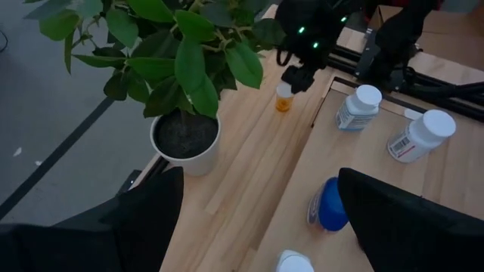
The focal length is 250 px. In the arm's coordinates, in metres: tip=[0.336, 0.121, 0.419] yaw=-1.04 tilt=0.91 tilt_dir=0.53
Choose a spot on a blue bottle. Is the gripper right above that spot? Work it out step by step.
Blue bottle: pixel (327, 214)
Going straight down, the gripper lands at: (253, 255)
Offset right in the picture: about 0.088 m
Offset up in the picture: about 0.036 m
Picture right, in the arm's axes = (cos(yaw), sin(yaw)) = (cos(-1.04), sin(-1.04)) = (0.506, -0.862)
Picture up, in the arm's axes = (-sin(yaw), cos(yaw)) = (0.862, 0.506)
Move = offset right * picture right + offset up * picture up = 0.088 * (0.506, -0.862) + 0.036 * (0.862, 0.506) = (0.076, -0.058) m
Target = tip + move = (0.336, 0.121) + (0.076, -0.058) = (0.412, 0.063) m
Distance to move = sqrt(0.076^2 + (-0.058)^2) = 0.096 m
Lined up (within 0.02 m)? 0.096 >= 0.02, so no
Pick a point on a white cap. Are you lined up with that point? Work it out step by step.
White cap: pixel (367, 97)
Going straight down, the gripper lands at: (253, 255)
Offset right in the picture: about 0.179 m
Offset up in the picture: about 0.210 m
Picture right, in the arm's axes = (cos(yaw), sin(yaw)) = (cos(-1.04), sin(-1.04)) = (0.506, -0.862)
Picture up, in the arm's axes = (-sin(yaw), cos(yaw)) = (0.862, 0.506)
Move = offset right * picture right + offset up * picture up = 0.179 * (0.506, -0.862) + 0.210 * (0.862, 0.506) = (0.272, -0.048) m
Target = tip + move = (0.336, 0.121) + (0.272, -0.048) = (0.608, 0.073) m
Distance to move = sqrt(0.272^2 + (-0.048)^2) = 0.276 m
Lined up (within 0.02 m)? 0.276 >= 0.02, so no
